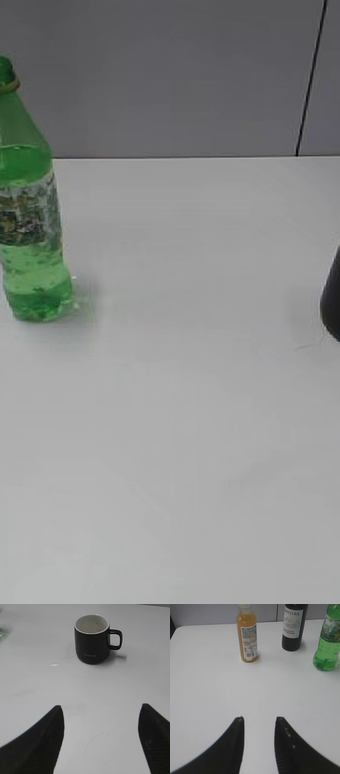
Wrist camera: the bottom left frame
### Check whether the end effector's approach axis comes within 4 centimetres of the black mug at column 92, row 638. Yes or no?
yes

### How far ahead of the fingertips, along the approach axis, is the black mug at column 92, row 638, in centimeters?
27.7 centimetres

